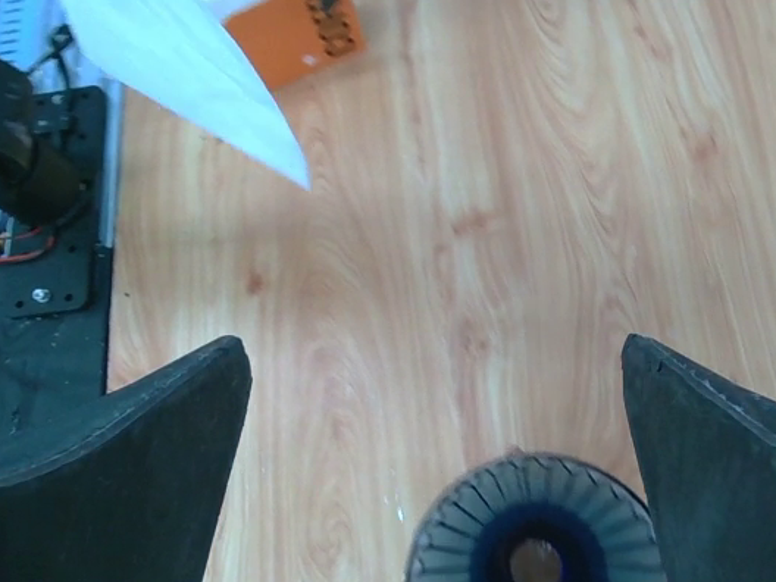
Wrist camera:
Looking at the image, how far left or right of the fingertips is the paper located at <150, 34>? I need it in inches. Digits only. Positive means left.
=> +3.9
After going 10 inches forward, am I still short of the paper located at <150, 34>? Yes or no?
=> no
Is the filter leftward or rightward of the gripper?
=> right
